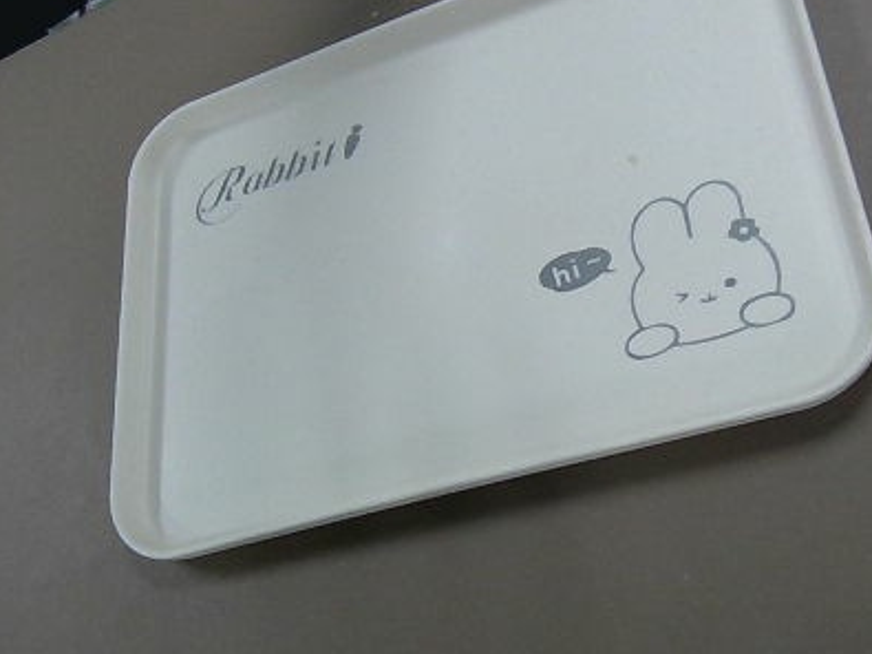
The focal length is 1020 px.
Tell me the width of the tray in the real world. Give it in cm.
about 30.8 cm
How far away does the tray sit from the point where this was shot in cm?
about 39.4 cm
